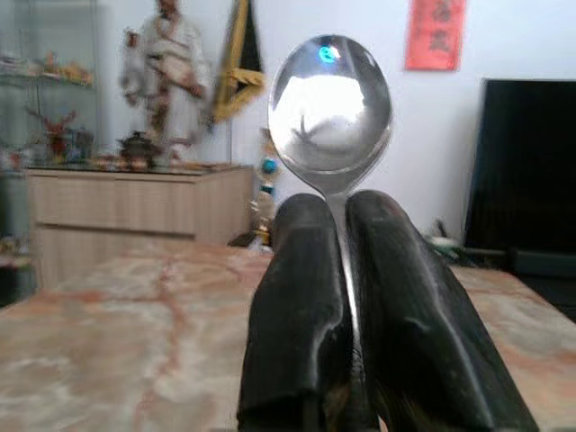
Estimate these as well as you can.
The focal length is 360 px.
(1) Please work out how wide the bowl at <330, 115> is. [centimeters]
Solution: I'd say 4 cm.
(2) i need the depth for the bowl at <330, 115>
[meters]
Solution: It's roughly 0.12 m from the lens.
